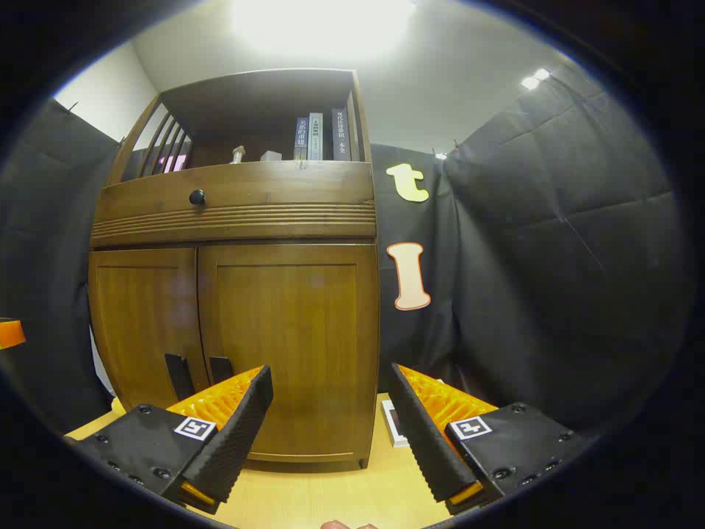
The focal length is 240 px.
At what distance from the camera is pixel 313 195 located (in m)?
0.339

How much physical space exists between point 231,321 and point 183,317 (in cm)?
8.3

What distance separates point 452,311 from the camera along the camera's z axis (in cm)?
99.4

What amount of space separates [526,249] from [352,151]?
0.691 m

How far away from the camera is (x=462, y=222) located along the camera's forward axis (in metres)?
1.019

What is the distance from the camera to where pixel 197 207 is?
297 millimetres

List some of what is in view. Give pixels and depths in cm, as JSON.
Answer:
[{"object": "brown wooden shoe cabinet", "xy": [234, 220], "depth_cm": 30.8}, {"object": "round dark knob", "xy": [197, 197], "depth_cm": 28.3}, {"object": "handles", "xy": [178, 373], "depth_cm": 24.8}]

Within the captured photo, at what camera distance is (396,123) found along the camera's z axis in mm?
1157

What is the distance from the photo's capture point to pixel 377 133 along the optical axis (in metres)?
1.155

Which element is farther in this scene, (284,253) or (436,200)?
(436,200)

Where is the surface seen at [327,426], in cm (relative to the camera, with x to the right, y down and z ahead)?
(-3.5, 32.0, 31.7)

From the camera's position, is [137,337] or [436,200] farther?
[436,200]

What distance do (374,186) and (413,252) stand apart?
67.2 centimetres

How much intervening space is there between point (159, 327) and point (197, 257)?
0.151m

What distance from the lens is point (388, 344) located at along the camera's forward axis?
0.908m

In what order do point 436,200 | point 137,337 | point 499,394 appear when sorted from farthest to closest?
point 436,200, point 499,394, point 137,337

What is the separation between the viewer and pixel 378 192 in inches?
40.86

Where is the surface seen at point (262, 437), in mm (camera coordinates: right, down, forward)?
(-154, 357, 292)
